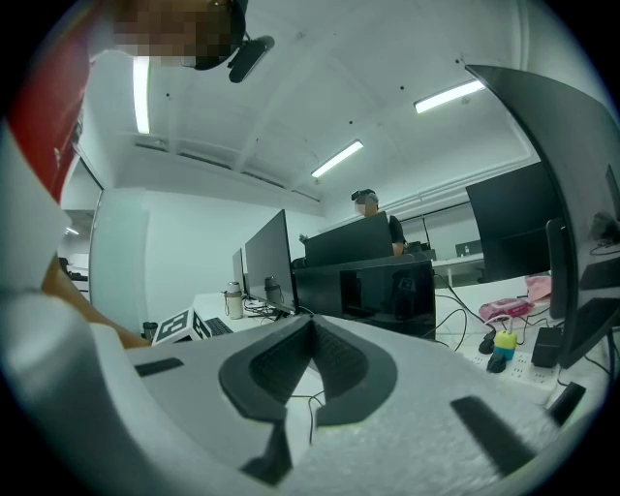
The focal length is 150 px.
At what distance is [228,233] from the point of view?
9.351 ft

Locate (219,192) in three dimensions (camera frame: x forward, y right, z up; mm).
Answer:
(2891, -2079, 1197)

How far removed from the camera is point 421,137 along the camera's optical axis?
208.9 centimetres

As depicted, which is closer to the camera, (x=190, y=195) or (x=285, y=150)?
(x=190, y=195)

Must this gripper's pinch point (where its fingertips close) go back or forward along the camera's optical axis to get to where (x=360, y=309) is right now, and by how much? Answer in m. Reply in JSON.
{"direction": "forward", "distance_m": 0.348}

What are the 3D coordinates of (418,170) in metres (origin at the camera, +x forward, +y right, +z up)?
(2.320, 2.105, 1.482)

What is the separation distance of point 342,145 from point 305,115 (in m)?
1.05

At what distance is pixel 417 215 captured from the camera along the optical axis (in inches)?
102.56

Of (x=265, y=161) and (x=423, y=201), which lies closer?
(x=423, y=201)

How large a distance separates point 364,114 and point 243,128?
2.28 meters

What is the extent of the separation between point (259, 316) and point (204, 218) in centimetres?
278.7

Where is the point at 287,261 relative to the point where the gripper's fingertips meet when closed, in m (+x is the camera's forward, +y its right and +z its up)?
(0.379, -0.074, -0.001)

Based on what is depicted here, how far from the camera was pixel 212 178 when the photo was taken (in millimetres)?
2828

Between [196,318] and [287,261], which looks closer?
[196,318]

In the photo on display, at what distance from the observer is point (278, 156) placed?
123.06 inches

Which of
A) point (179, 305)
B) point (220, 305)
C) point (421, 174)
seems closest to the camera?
point (220, 305)

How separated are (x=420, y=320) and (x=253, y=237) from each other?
84.3cm

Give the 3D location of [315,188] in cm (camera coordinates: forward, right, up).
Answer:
(450.0, 13.0, 181.7)

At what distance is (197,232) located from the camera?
243.9 centimetres

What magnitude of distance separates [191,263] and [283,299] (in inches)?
108.11

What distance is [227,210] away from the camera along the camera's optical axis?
9.645 feet

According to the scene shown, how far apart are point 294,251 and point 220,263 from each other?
6.102 ft

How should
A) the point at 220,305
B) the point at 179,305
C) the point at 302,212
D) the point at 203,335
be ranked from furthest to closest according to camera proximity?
the point at 302,212 > the point at 179,305 > the point at 220,305 > the point at 203,335

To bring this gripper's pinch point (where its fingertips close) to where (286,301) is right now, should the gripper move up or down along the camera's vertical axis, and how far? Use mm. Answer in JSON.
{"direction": "down", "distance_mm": 152}

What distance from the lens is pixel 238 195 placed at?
10.472ft

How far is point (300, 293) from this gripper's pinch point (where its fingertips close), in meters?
0.74

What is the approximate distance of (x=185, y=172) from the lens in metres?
2.41
